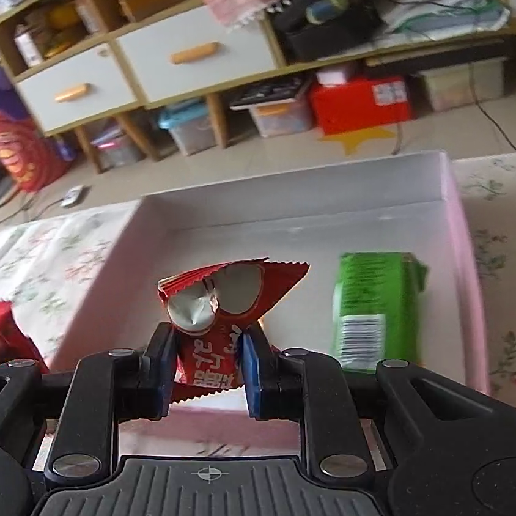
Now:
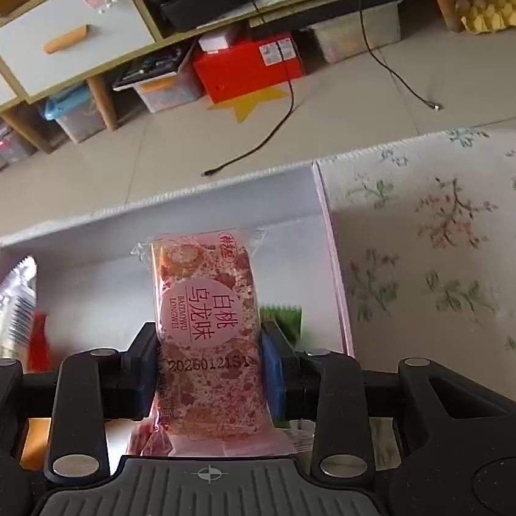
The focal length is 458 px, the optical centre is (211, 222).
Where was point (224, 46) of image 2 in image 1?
[341, 81]
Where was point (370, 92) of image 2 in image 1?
[471, 140]
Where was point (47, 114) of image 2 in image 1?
[162, 123]
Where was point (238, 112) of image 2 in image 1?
[346, 146]
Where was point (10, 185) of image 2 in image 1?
[114, 185]
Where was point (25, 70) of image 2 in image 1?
[148, 76]
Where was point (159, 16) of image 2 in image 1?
[284, 44]
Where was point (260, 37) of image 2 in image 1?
[375, 77]
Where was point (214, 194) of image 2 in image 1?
[355, 168]
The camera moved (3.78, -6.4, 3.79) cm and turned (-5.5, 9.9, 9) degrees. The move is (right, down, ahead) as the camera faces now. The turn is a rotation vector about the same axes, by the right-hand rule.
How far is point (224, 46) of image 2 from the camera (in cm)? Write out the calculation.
Match in image 1: (341, 81)
Lens distortion: too large to triangulate
Depth ≈ 93.7 cm
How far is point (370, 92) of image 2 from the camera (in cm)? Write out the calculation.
Match in image 1: (471, 140)
Lens distortion: too large to triangulate
Depth ≈ 85.6 cm
